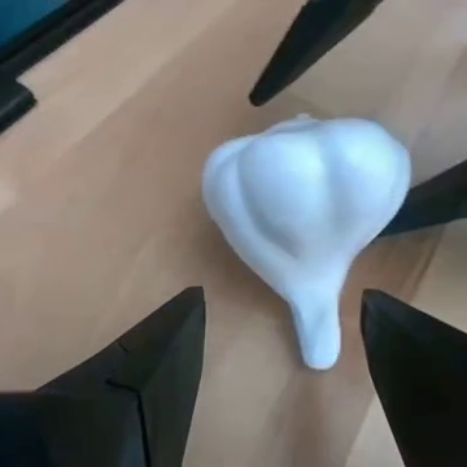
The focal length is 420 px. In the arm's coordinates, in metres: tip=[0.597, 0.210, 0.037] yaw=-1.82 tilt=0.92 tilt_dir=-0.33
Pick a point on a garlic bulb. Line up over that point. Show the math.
Garlic bulb: pixel (305, 182)
Where the gripper would land: (268, 345)
Gap right in the picture ≈ 0.002 m
Gap up in the picture ≈ 0.024 m
Picture right, in the arm's axes = (cos(yaw), sin(yaw)) = (cos(-1.82), sin(-1.82)) = (-0.247, -0.969)
Picture up, in the arm's axes = (-sin(yaw), cos(yaw)) = (0.969, -0.247)
Move = gap right × picture right + gap up × picture up = 0.002 × (-0.247, -0.969) + 0.024 × (0.969, -0.247) = (0.023, -0.008) m
New position = tip + move = (0.597, 0.210) + (0.023, -0.008) = (0.620, 0.202) m
Distance to move = √(0.023² + (-0.008)²) = 0.024 m
Lined up already (within 0.02 m)? 0.024 ≥ 0.02, so no
